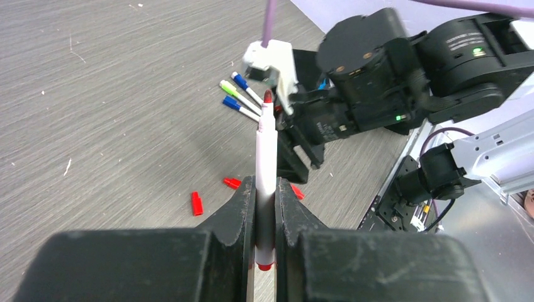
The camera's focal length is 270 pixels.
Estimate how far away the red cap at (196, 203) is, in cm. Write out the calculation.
True span: about 3.5 cm
Opposite edges: (194, 191), (198, 215)
Span in pixels = sqrt((198 - 194)^2 + (215 - 191)^2) = 24 px
Depth = focal length * true span / span in pixels = 270 * 3.5 / 24 = 39.4 cm
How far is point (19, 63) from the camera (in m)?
0.389
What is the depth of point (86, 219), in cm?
33.4
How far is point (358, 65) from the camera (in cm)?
20.5
